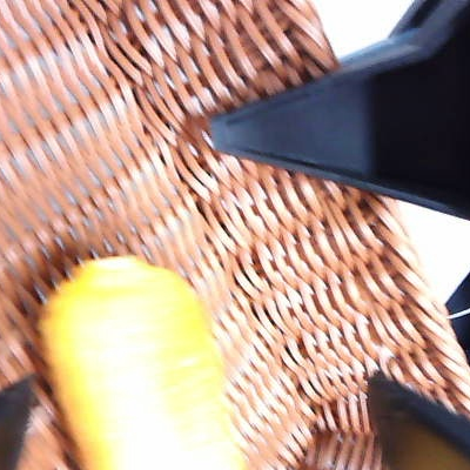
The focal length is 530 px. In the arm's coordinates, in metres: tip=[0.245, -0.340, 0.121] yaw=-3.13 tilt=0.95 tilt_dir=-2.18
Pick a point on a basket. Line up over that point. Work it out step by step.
Basket: pixel (11, 141)
Where the gripper would land: (81, 416)
Gap right in the image ≈ -0.037 m
Gap up in the image ≈ 0.089 m
Image right, in the arm's axes = (cos(yaw), sin(yaw)) = (cos(-3.13), sin(-3.13)) = (-1.000, -0.012)
Image up, in the arm's axes = (-sin(yaw), cos(yaw)) = (0.012, -1.000)
Move = gap right × image right + gap up × image up = -0.037 × (-1.000, -0.012) + 0.089 × (0.012, -1.000) = (0.038, -0.089) m
New position = tip + move = (0.245, -0.340) + (0.038, -0.089) = (0.283, -0.429) m
Distance to move = √(0.038² + (-0.089)²) = 0.097 m
Lined up already (within 0.02 m)? 0.097 ≥ 0.02, so no
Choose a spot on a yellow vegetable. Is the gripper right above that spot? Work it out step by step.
Yellow vegetable: pixel (134, 357)
Where the gripper would land: (81, 416)
Gap right in the image ≈ 0.009 m
Gap up in the image ≈ 0.018 m
Image right, in the arm's axes = (cos(yaw), sin(yaw)) = (cos(-3.13), sin(-3.13)) = (-1.000, -0.012)
Image up, in the arm's axes = (-sin(yaw), cos(yaw)) = (0.012, -1.000)
Move = gap right × image right + gap up × image up = 0.009 × (-1.000, -0.012) + 0.018 × (0.012, -1.000) = (-0.009, -0.018) m
New position = tip + move = (0.245, -0.340) + (-0.009, -0.018) = (0.236, -0.358) m
Distance to move = √((-0.009)² + (-0.018)²) = 0.02012 m
Lined up (within 0.02 m)? 0.02012 ≥ 0.02, so no
